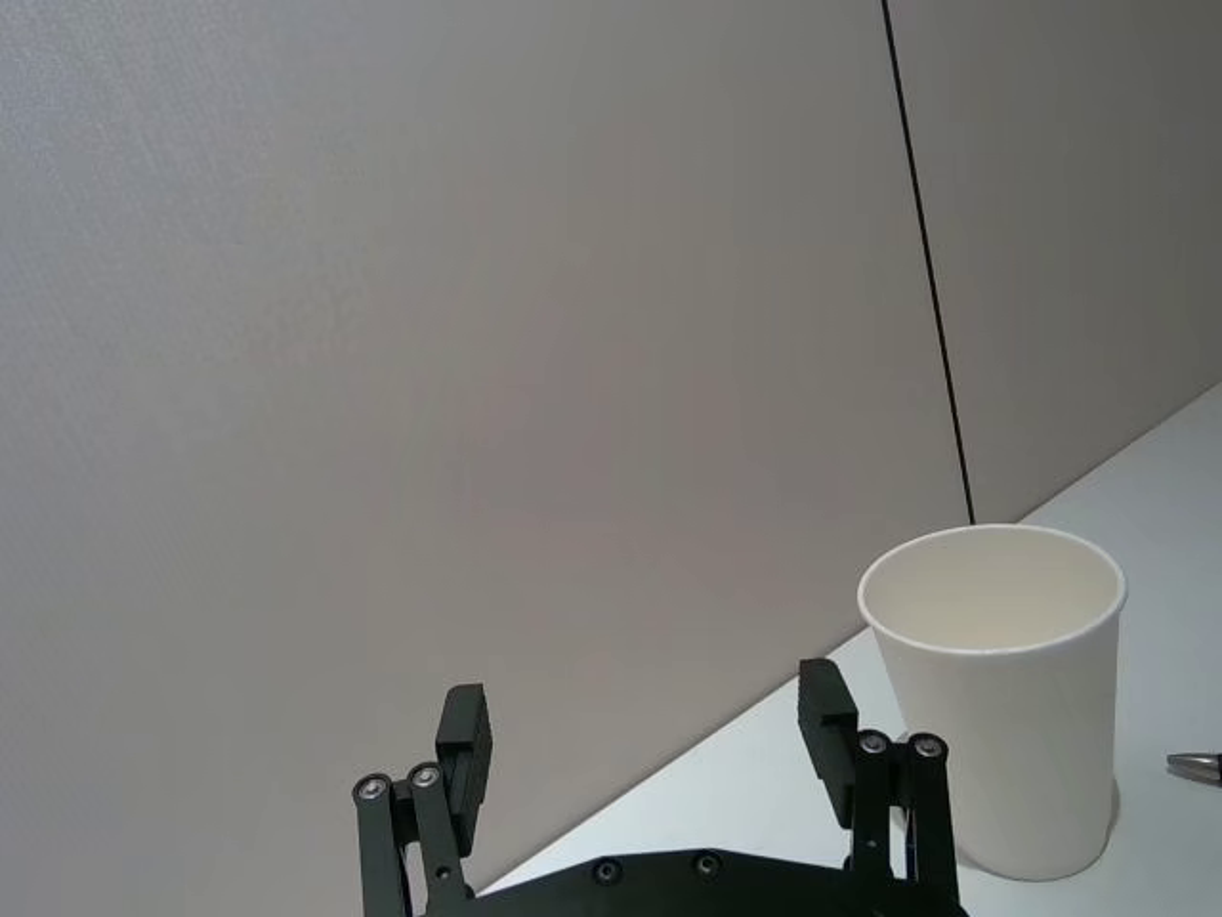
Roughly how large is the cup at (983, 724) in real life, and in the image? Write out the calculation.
Physical size ≈ 13.0 cm
Edge pixels: (975, 860), (996, 527)
Size in pixels = √((996 − 975)² + (860 − 527)²) = 334 px
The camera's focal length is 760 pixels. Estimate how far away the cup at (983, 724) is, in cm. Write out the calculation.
Depth = focal length × physical size ÷ size in pixels = 760 × 13.0 ÷ 334 = 29.6 cm
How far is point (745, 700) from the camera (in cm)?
42.6
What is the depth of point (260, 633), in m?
0.294
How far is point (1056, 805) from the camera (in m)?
0.265
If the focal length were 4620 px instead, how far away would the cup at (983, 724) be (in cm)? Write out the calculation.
Depth = focal length × physical size ÷ size in pixels = 4620 × 13.0 ÷ 334 = 179.8 cm
